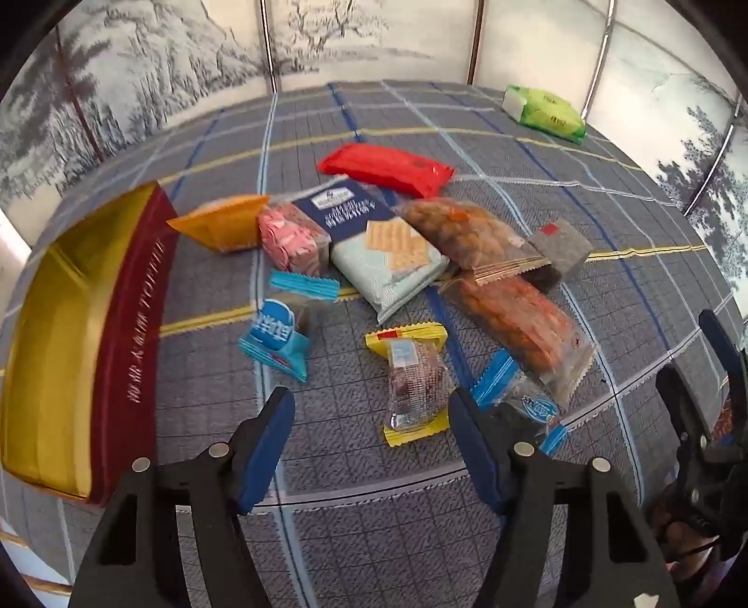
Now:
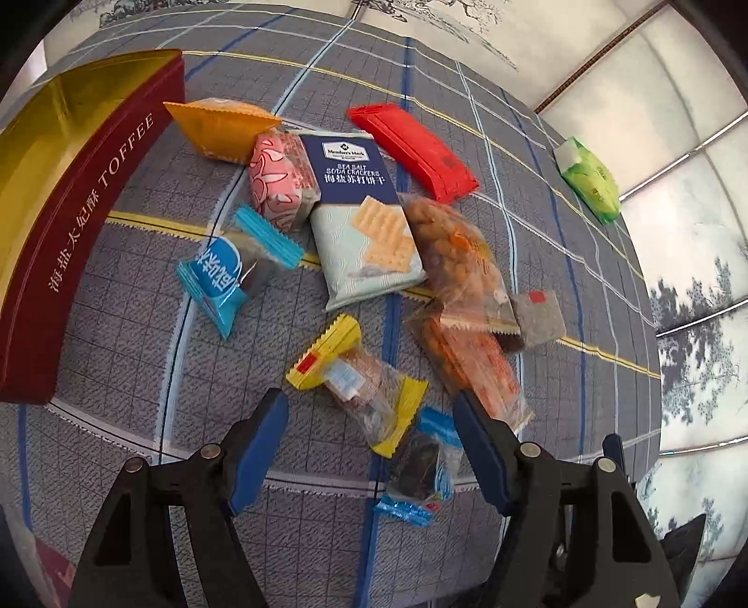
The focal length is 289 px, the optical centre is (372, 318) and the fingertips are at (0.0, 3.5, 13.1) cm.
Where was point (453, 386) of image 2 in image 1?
[504, 335]
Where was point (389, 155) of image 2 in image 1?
[369, 183]
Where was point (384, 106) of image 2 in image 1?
[344, 148]
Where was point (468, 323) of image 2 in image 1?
[498, 273]
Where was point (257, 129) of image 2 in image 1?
[254, 211]
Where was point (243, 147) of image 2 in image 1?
[250, 230]
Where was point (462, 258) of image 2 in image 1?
[467, 227]
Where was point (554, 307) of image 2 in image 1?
[571, 231]
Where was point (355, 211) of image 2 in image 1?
[364, 237]
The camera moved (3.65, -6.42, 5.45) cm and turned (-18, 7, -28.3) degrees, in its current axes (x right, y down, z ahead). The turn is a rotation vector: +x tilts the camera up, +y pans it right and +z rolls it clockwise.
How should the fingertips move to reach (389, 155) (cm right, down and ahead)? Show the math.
Same point in image 1: (369, 183)
Lens distortion: too large to triangulate
Estimated depth: about 19.5 cm
Right of the camera: about 1.3 cm
Down from the camera: about -12.4 cm
From the fingertips = (right, down, depth) - fingertips = (1.3, -12.4, 19.5) - (0.0, 3.5, 13.1) = (1.3, -15.9, 6.4) cm
Would closing now pinch that exact spot? no
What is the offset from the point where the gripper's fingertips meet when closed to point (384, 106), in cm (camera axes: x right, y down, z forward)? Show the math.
Same point in image 1: (344, 148)
Lens distortion: too large to triangulate
Estimated depth: about 19.9 cm
Right of the camera: about 1.1 cm
Down from the camera: about -18.2 cm
From the fingertips = (right, down, depth) - fingertips = (1.1, -18.2, 19.9) - (0.0, 3.5, 13.1) = (1.1, -21.7, 6.8) cm
Would closing now pinch that exact spot? no
